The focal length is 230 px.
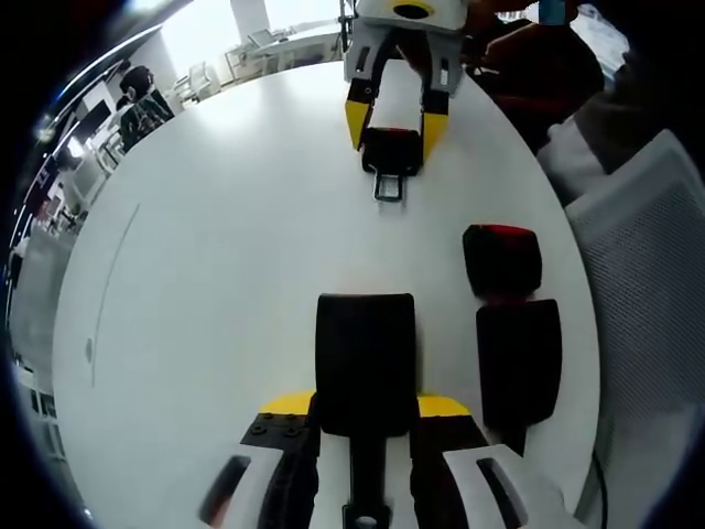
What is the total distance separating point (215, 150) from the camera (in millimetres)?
241

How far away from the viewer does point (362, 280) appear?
15.4 cm

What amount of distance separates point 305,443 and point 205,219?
0.725ft

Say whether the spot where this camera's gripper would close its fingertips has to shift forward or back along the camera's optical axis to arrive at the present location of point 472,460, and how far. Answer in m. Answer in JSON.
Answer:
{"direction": "back", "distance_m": 0.067}

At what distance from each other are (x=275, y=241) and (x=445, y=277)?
128 mm

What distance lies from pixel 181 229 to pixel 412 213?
234 mm

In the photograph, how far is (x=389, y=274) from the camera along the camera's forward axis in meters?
0.15

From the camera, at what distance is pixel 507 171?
7.44 inches

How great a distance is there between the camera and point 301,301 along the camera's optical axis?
5.97 inches

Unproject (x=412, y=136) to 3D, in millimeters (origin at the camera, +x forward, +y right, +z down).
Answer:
(172, 43, -126)

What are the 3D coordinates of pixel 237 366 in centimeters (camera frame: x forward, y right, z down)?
(13.7, -8.8, 5.9)

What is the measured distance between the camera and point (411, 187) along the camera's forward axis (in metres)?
0.18

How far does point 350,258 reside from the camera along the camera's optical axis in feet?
0.53

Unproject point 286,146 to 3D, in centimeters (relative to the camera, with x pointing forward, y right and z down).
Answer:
(22.0, -8.6, -15.1)

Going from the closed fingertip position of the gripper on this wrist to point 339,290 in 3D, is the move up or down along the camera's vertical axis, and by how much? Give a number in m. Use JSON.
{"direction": "up", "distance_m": 0.052}

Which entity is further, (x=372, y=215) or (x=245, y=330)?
(x=372, y=215)

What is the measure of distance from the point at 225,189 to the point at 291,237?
4.60 inches

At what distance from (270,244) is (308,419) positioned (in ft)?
0.44

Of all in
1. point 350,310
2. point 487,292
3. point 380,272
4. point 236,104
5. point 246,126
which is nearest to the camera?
point 350,310

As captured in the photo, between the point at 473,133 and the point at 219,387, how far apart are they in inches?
13.84

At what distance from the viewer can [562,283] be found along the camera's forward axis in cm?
14.2

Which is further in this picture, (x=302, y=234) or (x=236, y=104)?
(x=236, y=104)

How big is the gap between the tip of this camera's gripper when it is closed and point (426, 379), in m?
0.04

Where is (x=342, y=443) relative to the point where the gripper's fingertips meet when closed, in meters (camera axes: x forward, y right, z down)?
(0.001, -0.017, 0.040)

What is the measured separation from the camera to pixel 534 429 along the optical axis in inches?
4.15

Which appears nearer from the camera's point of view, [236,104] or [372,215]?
[372,215]

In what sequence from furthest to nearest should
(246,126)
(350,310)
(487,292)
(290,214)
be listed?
(246,126) → (290,214) → (487,292) → (350,310)
